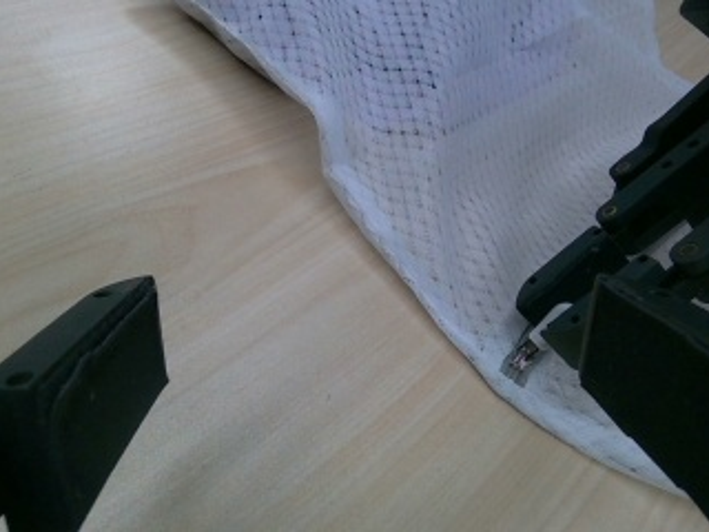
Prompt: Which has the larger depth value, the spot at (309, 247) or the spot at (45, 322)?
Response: That would be the spot at (309, 247).

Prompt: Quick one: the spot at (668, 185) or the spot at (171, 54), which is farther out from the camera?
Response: The spot at (171, 54), I'd say.

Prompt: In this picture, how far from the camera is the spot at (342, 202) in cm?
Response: The spot at (342, 202) sits about 20.7 cm away.

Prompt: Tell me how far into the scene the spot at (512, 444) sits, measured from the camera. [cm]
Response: 17.4 cm from the camera.

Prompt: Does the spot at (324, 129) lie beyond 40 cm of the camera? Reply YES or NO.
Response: NO

